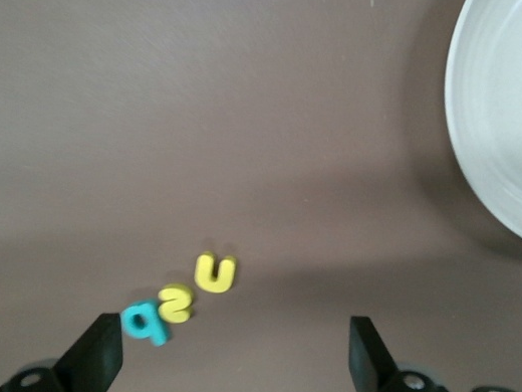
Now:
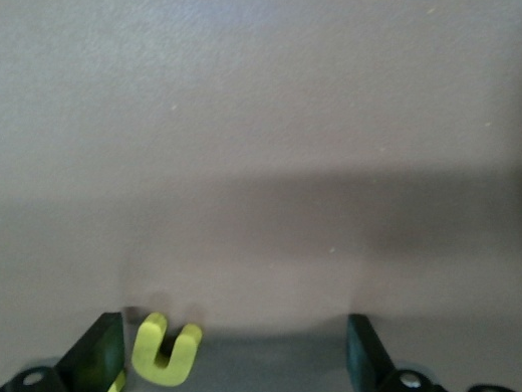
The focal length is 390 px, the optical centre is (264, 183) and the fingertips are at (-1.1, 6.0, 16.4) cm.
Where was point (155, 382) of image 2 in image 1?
[211, 290]
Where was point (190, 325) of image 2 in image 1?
[228, 255]
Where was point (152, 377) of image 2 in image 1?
[209, 287]
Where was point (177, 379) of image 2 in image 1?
[224, 287]
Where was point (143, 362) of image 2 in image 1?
[202, 279]
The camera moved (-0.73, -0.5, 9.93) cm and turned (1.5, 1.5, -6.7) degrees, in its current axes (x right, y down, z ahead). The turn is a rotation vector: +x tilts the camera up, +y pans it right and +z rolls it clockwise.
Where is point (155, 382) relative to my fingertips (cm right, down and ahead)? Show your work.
Same point in image 1: (211, 290)
Lens distortion: small
Corrected for the turn = (211, 290) rotated by (-1.5, -1.5, 6.7) degrees = (187, 294)
Shift in y = 294 - 382 = -88 px
Pixels from centre = 294 - 183 = 111 px
Depth = (focal length · move down - pixels from centre · move ahead) / shift = (390 · (-0.5) - 111 · 9.93) / (-88) = (-195 - 1102.23) / (-88) = -1297.23 / (-88) = 14.7 cm
Right of the camera = (x - centre x) · depth / focal length = (155 - 264) · 14.7 / 390 = -4.1 cm
Down from the camera = (y - centre y) · depth / focal length = (382 - 183) · 14.7 / 390 = 7.5 cm
From the fingertips = (right, down, depth) - fingertips = (-4.1, 7.5, 14.7) - (-1.1, 6.0, 16.4) = (-3.0, 1.5, -1.7) cm
Would the fingertips close on that exact spot? maybe
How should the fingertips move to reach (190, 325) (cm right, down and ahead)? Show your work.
Same point in image 1: (228, 255)
Lens distortion: small
Corrected for the turn = (228, 255) rotated by (-1.5, -1.5, 6.7) degrees = (209, 260)
Shift in y = 260 - 325 = -65 px
Pixels from centre = 260 - 183 = 77 px
Depth = (focal length · move down - pixels from centre · move ahead) / shift = (390 · (-0.5) - 77 · 9.93) / (-65) = (-195 - 764.61) / (-65) = -959.61 / (-65) = 14.8 cm
Right of the camera = (x - centre x) · depth / focal length = (190 - 264) · 14.8 / 390 = -2.8 cm
Down from the camera = (y - centre y) · depth / focal length = (325 - 183) · 14.8 / 390 = 5.4 cm
From the fingertips = (right, down, depth) - fingertips = (-2.8, 5.4, 14.8) - (-1.1, 6.0, 16.4) = (-1.7, -0.6, -1.6) cm
Would the fingertips close on that exact spot? yes
